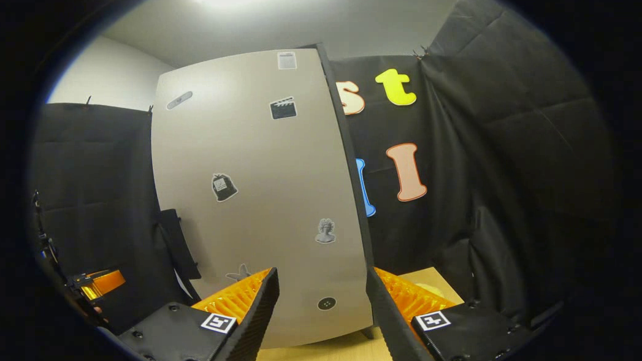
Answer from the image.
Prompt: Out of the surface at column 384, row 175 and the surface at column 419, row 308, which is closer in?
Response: the surface at column 419, row 308

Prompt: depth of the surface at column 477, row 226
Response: roughly 70.0 cm

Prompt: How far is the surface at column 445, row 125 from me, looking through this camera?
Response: roughly 81.3 cm

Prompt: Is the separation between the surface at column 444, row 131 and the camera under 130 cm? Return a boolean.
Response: true

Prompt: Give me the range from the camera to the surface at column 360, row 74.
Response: roughly 85.4 cm

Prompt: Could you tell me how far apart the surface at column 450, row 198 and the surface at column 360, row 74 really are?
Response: roughly 83.6 cm

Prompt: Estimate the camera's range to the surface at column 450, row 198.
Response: roughly 82.0 cm

